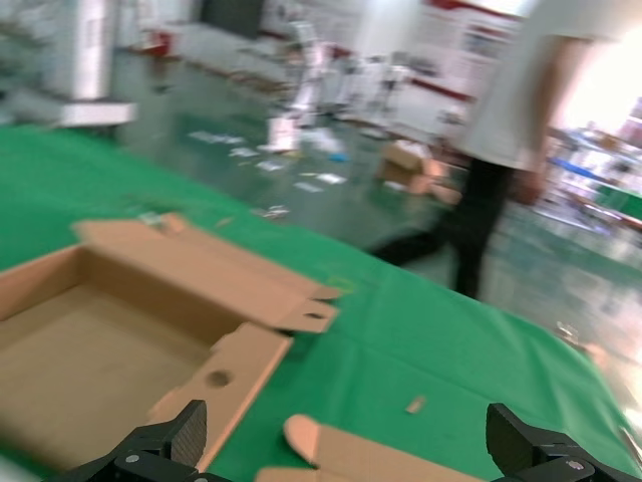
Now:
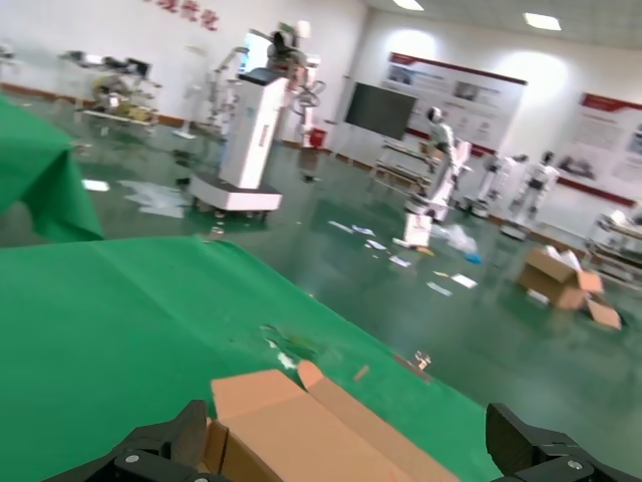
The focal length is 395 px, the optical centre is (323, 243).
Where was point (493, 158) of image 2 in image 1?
[348, 59]
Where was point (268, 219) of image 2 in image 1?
[118, 135]
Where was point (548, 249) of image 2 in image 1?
[398, 142]
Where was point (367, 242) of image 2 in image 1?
[232, 151]
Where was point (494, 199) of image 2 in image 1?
[352, 101]
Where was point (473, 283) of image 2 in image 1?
[338, 180]
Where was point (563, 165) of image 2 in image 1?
[411, 64]
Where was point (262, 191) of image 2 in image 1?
[103, 102]
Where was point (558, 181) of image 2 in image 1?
[407, 80]
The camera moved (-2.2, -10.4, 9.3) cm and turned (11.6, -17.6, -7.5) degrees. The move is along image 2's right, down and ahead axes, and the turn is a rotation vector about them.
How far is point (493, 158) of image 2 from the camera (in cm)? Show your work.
Same point in image 1: (348, 59)
Lens distortion: small
Corrected for the turn = (348, 59) rotated by (-11.6, 17.6, 7.5) degrees = (490, 152)
Shift in y = 152 - 158 = -6 px, too small to triangulate
Depth ~ 615.2 cm
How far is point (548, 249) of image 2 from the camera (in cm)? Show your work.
Same point in image 1: (398, 142)
Lens distortion: small
Corrected for the turn = (398, 142) rotated by (-11.6, 17.6, 7.5) degrees = (541, 238)
Shift in y = 238 - 249 = -11 px
Pixels from centre = 238 - 243 = -5 px
Depth = (focal length * move down - pixels from centre * move ahead) / shift = (395 * (-10.4) - (-5) * 9.3) / (-11) = (-4108 - (-46.5)) / (-11) = -4061.5 / (-11) = 369.2 cm
